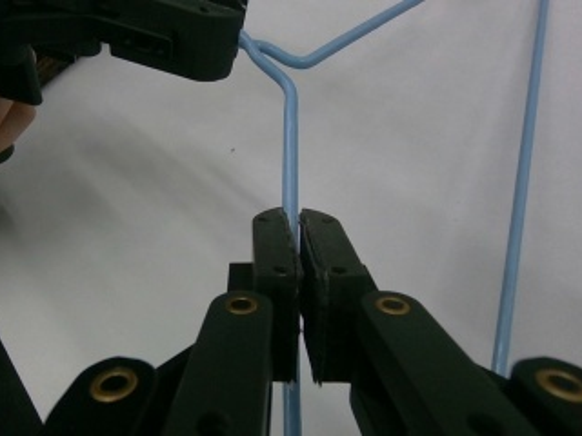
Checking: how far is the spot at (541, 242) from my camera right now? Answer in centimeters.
Roughly 17.1cm.
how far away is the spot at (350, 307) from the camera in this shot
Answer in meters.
Roughly 0.078m.
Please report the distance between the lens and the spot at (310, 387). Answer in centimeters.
Roughly 16.1cm.
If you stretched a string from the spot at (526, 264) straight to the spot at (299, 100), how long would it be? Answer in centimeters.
Roughly 14.0cm.
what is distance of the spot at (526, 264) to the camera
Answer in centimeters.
Roughly 16.9cm.
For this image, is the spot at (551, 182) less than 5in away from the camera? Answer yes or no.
No.
